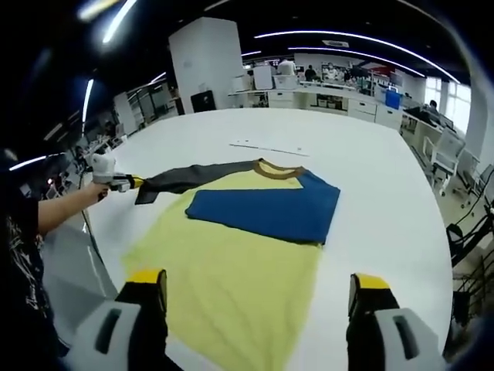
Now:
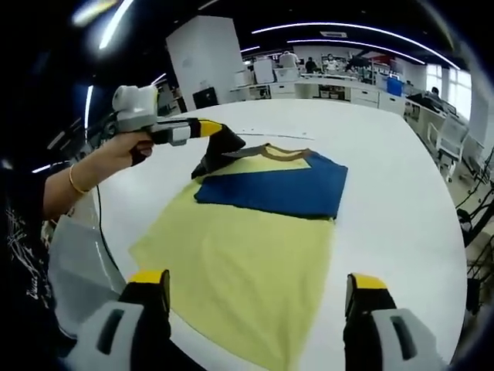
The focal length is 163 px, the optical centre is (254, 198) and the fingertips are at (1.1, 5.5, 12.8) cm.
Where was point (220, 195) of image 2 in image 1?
[210, 212]
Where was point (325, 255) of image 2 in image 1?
[311, 280]
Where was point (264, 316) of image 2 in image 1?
[248, 336]
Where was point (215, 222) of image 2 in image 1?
[204, 240]
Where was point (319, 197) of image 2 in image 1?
[309, 220]
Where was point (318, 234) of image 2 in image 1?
[305, 260]
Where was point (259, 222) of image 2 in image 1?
[247, 244]
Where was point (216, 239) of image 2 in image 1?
[204, 259]
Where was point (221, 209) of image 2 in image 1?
[211, 227]
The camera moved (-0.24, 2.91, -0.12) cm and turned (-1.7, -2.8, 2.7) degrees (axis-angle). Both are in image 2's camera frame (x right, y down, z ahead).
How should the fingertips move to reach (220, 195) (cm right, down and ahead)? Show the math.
In image 1: (210, 212)
Lens distortion: small
With the camera's turn undone = (210, 212) rotated by (1.7, 2.8, -2.7) degrees = (219, 209)
Shift in y = 209 - 195 = 14 px
Pixels from centre = 209 - 198 = 11 px
Depth = (focal length × move down - pixels from centre × move ahead) / shift = (163 × 2.91 - 11 × (-0.12)) / 14 = (474.33 - (-1.32)) / 14 = 475.65 / 14 = 34.0 cm
Right of the camera ≈ -7.3 cm
Down from the camera ≈ -0.5 cm
From the fingertips = (right, down, depth) - fingertips = (-7.3, -0.5, 34.0) - (1.1, 5.5, 12.8) = (-8.4, -6.0, 21.2) cm
Would the fingertips close on that exact spot? no
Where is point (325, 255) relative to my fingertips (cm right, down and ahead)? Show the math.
In image 1: (311, 280)
Lens distortion: too large to triangulate
Depth by eye ≈ 20.3 cm
Right of the camera ≈ 9.9 cm
Down from the camera ≈ 8.0 cm
From the fingertips = (right, down, depth) - fingertips = (9.9, 8.0, 20.3) - (1.1, 5.5, 12.8) = (8.8, 2.5, 7.5) cm
Would the fingertips close on that exact spot? no
